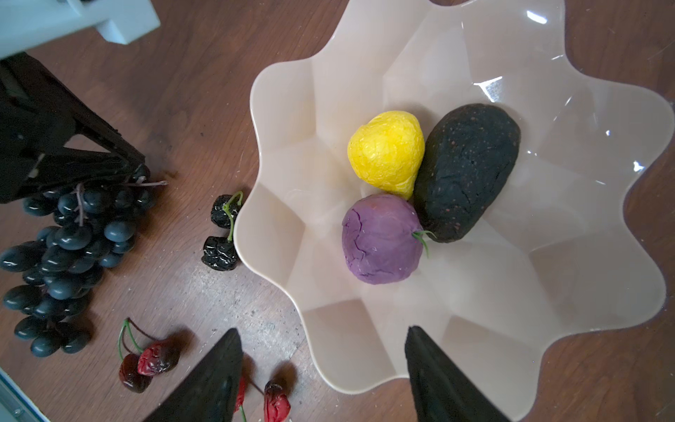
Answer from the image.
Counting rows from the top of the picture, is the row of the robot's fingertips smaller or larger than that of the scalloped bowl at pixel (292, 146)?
Larger
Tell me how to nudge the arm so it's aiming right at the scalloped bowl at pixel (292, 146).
Left by 22 mm, up by 46 mm
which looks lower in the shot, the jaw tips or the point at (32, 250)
The jaw tips
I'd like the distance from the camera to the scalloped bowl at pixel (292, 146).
~174 mm
